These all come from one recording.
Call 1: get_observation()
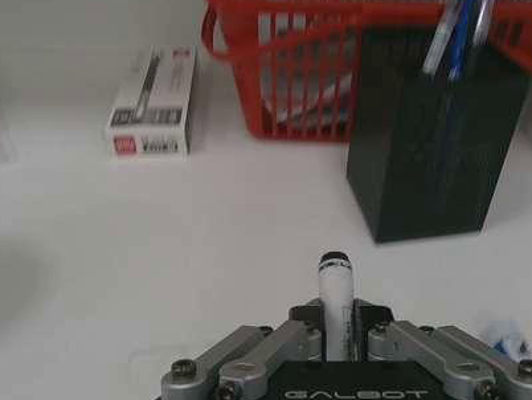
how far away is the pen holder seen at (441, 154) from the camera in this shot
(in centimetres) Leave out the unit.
27.4
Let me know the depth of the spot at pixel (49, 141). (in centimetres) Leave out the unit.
40.7
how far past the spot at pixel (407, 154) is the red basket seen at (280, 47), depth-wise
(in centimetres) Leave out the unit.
5.5
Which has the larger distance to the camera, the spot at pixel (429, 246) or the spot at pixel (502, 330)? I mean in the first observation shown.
spot at pixel (429, 246)
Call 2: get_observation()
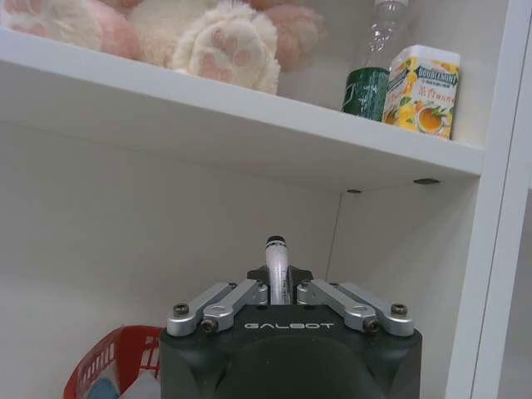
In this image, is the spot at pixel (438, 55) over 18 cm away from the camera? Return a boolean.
True
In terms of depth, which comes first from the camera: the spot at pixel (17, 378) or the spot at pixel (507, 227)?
spot at pixel (507, 227)
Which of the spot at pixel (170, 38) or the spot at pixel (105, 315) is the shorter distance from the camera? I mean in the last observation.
spot at pixel (170, 38)
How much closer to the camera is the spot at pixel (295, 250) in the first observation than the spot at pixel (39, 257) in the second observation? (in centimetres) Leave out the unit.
7.8
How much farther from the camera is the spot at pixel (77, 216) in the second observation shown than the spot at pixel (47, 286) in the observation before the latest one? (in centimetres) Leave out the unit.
10.2
